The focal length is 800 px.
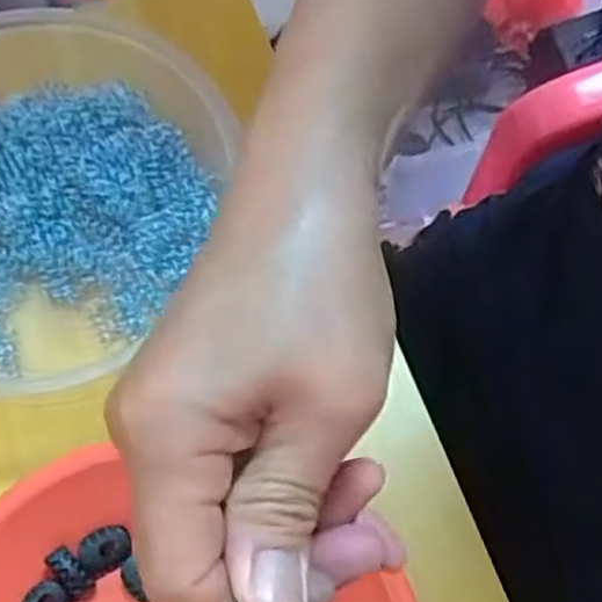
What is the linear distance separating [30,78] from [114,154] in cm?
5.8

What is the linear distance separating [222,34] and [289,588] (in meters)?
0.330

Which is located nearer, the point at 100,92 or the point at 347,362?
the point at 347,362

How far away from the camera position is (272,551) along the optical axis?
0.627 feet

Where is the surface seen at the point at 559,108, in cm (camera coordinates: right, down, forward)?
(14.5, -10.6, 47.3)

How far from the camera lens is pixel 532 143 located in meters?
0.482

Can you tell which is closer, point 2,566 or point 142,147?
point 2,566

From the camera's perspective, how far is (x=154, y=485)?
18.4 centimetres

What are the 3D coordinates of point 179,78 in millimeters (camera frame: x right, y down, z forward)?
(-56, -99, 381)

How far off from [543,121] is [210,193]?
21.0cm

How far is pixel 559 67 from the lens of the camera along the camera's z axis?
744mm

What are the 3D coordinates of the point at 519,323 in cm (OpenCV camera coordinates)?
(10.7, 1.2, 39.9)

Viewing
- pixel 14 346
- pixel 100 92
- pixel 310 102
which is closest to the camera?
pixel 310 102

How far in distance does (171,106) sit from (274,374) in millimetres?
237

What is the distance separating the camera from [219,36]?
1.448ft

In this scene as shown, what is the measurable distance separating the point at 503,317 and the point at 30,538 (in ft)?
0.802

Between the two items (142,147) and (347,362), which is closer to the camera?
(347,362)

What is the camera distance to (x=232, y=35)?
44.4 cm

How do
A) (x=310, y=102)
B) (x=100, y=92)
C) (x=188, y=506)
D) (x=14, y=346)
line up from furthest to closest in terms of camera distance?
1. (x=100, y=92)
2. (x=14, y=346)
3. (x=310, y=102)
4. (x=188, y=506)

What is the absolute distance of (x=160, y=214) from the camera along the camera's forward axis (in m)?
0.377

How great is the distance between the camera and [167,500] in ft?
0.604

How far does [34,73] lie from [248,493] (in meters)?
0.279

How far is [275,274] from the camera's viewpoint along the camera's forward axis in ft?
0.642
